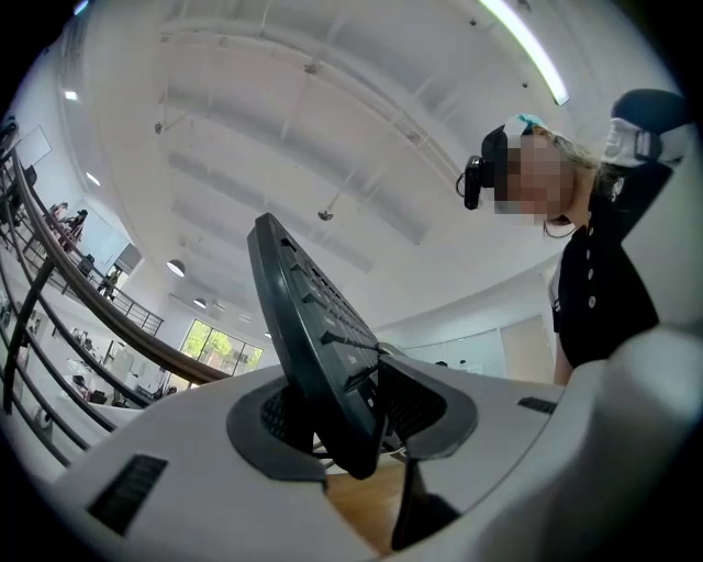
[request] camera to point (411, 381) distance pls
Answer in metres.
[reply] That's 0.075 m.
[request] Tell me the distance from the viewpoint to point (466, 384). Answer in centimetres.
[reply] It's roughly 6.1 cm from the lens.
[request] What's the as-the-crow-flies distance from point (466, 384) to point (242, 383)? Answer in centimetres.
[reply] 11.1 cm
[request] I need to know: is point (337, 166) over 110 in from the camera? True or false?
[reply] false
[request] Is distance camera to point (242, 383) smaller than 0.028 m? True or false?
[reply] false
